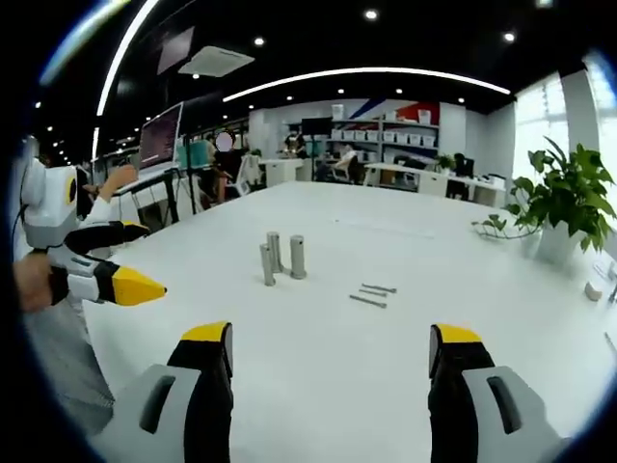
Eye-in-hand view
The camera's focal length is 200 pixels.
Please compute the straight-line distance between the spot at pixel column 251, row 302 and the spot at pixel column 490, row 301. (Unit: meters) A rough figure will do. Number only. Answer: 0.36
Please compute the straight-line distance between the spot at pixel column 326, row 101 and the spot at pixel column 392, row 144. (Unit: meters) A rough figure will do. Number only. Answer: 2.34
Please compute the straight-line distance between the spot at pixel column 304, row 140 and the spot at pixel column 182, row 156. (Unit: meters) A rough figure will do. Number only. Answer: 3.40
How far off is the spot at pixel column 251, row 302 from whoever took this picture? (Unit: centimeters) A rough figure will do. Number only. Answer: 25
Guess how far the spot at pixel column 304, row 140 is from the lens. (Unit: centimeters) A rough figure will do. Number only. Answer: 442
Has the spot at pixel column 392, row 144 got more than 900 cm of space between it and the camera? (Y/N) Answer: N
